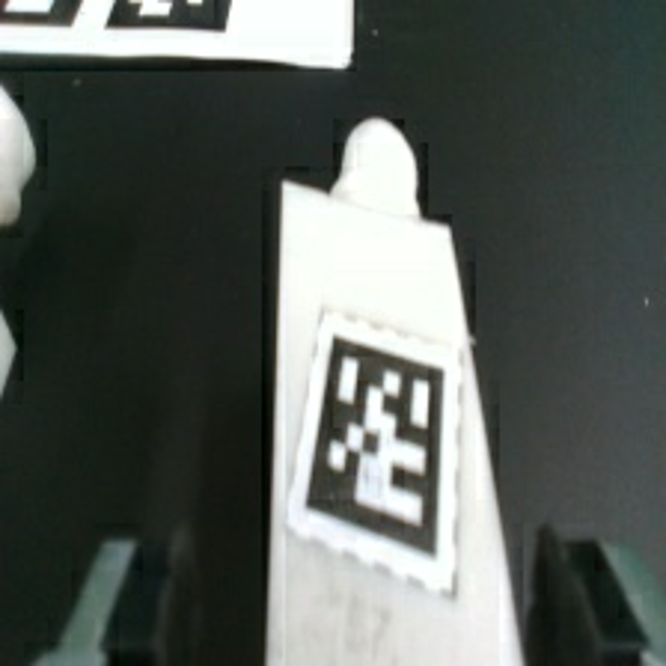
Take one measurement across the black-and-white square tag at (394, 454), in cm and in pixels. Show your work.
Actual span ≈ 2.4 cm
Edges: (303, 439), (455, 464)
Span in the image = sqrt((455 - 303)^2 + (464 - 439)^2) = 154 px
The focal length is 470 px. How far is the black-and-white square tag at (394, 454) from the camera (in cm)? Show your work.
Distance = focal length * actual span / span in the image = 470 * 2.4 / 154 = 7.3 cm
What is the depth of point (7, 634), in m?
0.098
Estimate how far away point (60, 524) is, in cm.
10.8
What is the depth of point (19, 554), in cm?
10.5
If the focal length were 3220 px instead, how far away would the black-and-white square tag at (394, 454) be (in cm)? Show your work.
Distance = focal length * actual span / span in the image = 3220 * 2.4 / 154 = 50.2 cm
